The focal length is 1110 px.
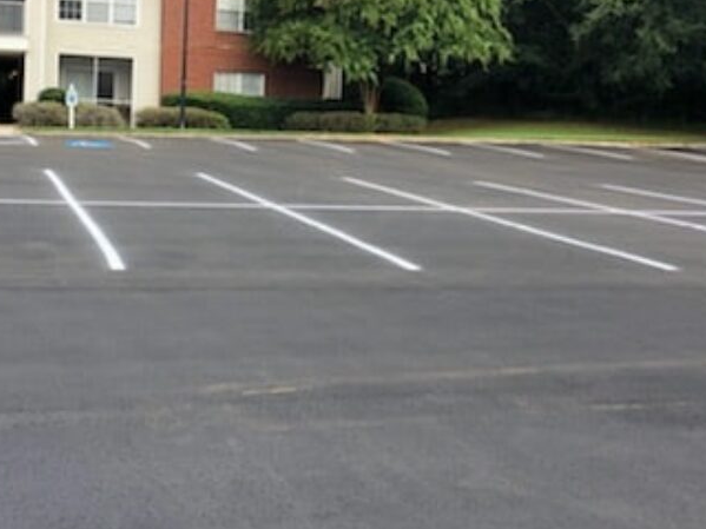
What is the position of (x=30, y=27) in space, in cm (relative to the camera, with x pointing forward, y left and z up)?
(3361, 1003, 735)

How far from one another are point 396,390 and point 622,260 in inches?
212

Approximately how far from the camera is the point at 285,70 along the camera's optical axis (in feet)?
124

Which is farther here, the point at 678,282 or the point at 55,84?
the point at 55,84

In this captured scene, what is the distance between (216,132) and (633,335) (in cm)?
2559

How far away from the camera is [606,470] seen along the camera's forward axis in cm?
487

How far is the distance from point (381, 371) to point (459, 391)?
0.53 m

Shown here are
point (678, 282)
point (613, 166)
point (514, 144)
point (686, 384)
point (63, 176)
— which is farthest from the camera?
point (514, 144)

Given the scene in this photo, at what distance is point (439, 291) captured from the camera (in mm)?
8807

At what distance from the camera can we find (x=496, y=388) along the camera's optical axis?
240 inches

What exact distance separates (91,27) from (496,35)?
13342mm

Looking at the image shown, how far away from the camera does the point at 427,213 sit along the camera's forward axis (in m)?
14.0

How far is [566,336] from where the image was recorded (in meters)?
7.40

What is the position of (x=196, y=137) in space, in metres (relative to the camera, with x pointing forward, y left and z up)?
(29.26, 4.19, 3.40)

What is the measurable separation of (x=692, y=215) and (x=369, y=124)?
20448 millimetres

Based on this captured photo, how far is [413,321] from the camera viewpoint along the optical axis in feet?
25.2

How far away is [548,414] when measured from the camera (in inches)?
222

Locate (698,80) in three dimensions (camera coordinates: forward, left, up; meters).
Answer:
(42.50, -13.10, 7.00)

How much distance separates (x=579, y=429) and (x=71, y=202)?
9.43m

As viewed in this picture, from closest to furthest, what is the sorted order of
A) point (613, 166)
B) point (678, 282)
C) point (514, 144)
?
1. point (678, 282)
2. point (613, 166)
3. point (514, 144)

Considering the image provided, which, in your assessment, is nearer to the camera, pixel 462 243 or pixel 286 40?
pixel 462 243

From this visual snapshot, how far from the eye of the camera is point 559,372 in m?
6.47

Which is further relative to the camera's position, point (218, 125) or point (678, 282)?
point (218, 125)
